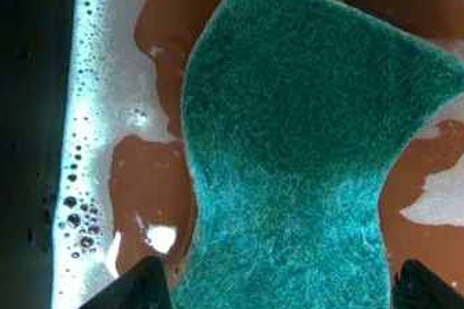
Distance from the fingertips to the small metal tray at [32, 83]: 0.080 m.
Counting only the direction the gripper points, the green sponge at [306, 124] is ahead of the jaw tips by 0.031 m.
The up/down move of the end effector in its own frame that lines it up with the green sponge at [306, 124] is 0.022 m up.
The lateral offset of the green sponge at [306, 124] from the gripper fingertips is 0.007 m to the right.
